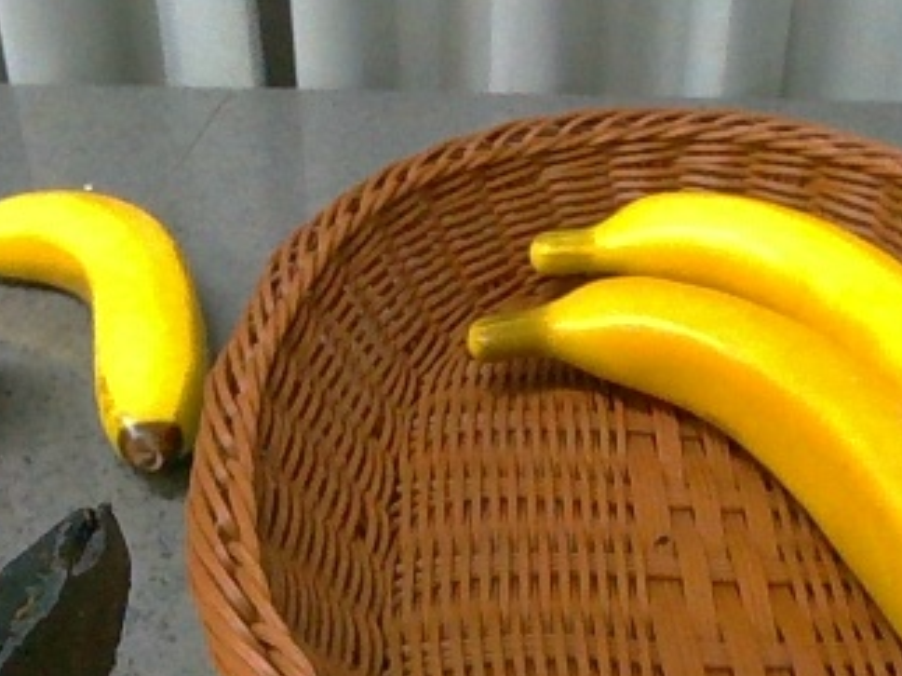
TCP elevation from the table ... 15.9cm.
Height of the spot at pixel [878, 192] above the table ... 5.6cm.
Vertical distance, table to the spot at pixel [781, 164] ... 5.7cm.
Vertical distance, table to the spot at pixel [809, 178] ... 5.4cm.
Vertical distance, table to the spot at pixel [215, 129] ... 0.0cm.
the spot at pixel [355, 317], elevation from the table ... 4.2cm.
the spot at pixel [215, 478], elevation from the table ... 6.3cm.
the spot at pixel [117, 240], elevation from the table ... 3.8cm.
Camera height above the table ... 22.9cm.
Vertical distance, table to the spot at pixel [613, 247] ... 3.7cm.
